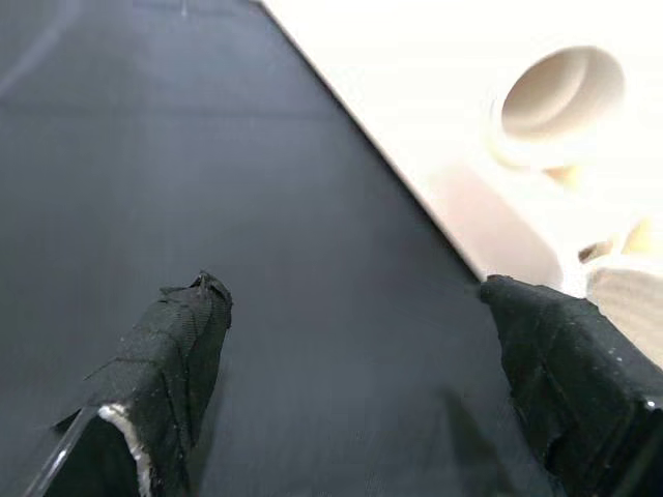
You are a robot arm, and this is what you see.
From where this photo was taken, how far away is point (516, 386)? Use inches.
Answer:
3.4in
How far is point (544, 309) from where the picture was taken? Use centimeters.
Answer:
7.9cm
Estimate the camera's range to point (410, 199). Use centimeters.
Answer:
23.9cm
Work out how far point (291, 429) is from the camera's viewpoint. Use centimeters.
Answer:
13.7cm
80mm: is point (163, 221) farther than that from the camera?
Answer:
Yes
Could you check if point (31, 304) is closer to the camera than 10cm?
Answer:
No
